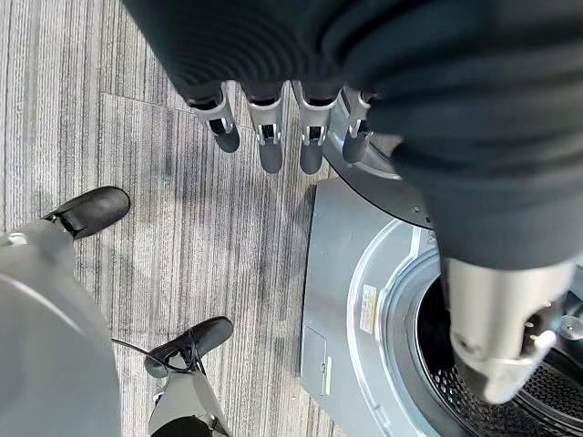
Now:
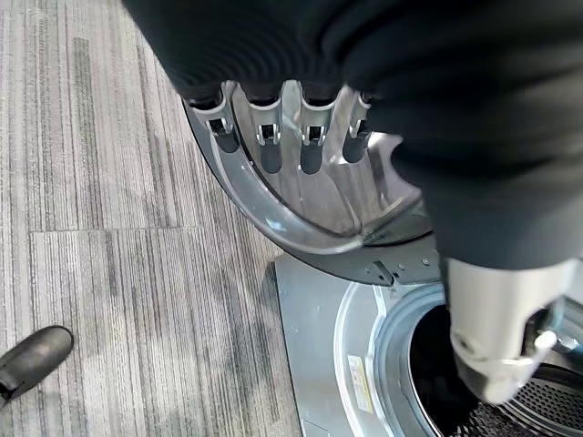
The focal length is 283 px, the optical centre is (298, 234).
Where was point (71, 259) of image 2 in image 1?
[135, 128]
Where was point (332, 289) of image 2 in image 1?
[370, 223]
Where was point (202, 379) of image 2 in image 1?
[231, 269]
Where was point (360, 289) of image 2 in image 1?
[399, 227]
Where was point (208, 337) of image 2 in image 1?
[242, 236]
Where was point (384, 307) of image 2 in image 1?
[417, 249]
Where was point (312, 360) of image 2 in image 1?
[329, 281]
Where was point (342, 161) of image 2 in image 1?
hidden
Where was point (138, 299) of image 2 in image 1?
[188, 184]
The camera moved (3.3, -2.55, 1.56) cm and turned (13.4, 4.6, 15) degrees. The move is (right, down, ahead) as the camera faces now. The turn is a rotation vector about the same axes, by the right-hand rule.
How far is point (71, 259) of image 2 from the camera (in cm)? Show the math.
Match in image 1: (135, 128)
Lens distortion: small
With the camera's turn undone = (135, 128) rotated by (-13.4, -4.6, -15) degrees = (97, 243)
Disparity in x = 97 - 71 = 26 px
Pixels from centre = 97 - 298 = -201 px
Depth = (focal length · move right - pixels from centre · move ahead) / disparity = (283 · 3.3 - (-201) · 1.56) / 26 = (933.9 - (-313.56)) / 26 = 1247.46 / 26 = 48.0 cm
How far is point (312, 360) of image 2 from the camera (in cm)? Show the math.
Match in image 1: (329, 281)
Lens distortion: small
With the camera's turn undone = (329, 281) rotated by (-13.4, -4.6, -15) degrees = (328, 344)
Disparity in x = 328 - 312 = 16 px
Pixels from centre = 328 - 298 = 30 px
Depth = (focal length · move right - pixels from centre · move ahead) / disparity = (283 · 3.3 - 30 · 1.56) / 16 = (933.9 - 46.8) / 16 = 887.1 / 16 = 55.4 cm
